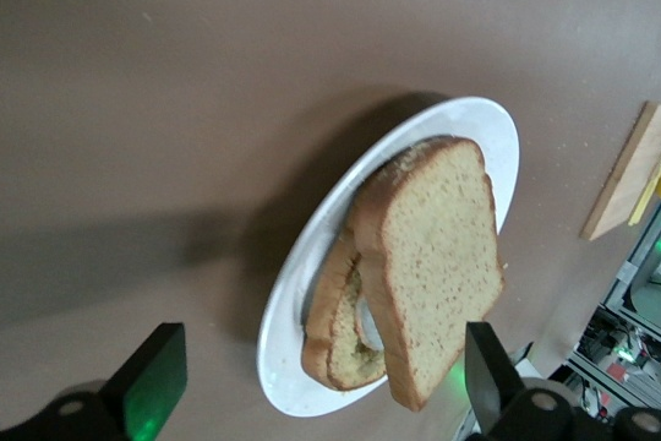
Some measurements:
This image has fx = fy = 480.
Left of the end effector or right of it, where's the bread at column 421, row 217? Right.
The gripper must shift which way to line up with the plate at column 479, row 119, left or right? Right.
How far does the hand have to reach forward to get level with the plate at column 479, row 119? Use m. 0.12 meters.
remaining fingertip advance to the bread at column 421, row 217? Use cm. 9 centimeters.
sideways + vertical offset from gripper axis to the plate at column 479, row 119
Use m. Right: 0.08 meters, up: 0.07 meters.
